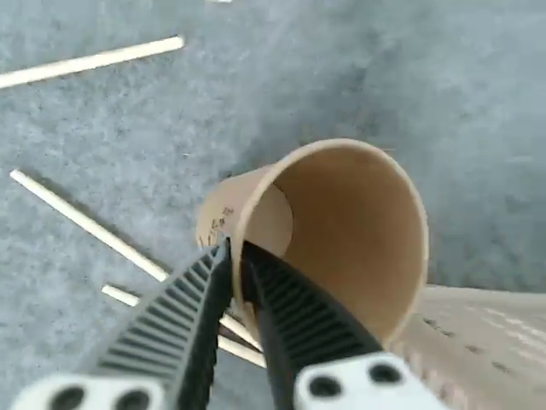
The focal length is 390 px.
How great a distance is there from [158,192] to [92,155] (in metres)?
0.03

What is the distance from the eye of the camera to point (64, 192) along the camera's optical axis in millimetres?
185

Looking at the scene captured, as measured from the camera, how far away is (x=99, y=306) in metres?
0.20

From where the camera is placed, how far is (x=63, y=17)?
174mm

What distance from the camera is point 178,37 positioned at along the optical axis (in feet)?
0.58

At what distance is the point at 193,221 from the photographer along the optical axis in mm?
193

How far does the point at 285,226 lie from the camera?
0.20 m

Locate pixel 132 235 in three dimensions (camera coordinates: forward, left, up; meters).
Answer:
(0.192, 0.065, -0.017)

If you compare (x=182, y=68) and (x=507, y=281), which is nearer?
(x=182, y=68)

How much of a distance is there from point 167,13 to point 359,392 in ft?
0.56

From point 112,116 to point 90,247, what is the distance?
64 millimetres

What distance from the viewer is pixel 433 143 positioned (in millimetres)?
233

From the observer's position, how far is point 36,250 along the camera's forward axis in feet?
0.62

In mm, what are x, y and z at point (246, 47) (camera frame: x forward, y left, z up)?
(181, 8, 72)

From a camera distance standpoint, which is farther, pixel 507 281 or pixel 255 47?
pixel 507 281

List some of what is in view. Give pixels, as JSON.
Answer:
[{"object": "brown paper cup", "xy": [350, 231]}]

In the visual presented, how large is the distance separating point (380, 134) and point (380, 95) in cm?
2.2
